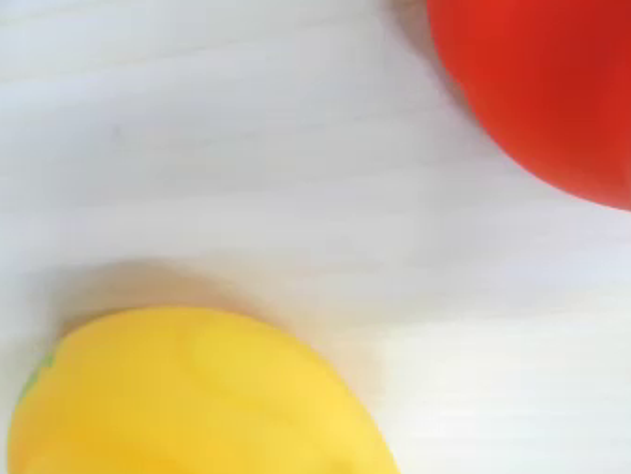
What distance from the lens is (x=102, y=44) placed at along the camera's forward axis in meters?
0.116

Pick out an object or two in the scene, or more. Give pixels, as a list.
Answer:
- red duck (618,25)

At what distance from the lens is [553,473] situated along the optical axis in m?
0.134

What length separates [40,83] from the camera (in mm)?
117

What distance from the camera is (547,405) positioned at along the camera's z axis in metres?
0.131

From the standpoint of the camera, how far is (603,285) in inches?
5.02

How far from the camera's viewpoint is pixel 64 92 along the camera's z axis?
0.117m

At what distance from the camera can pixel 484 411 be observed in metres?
0.132
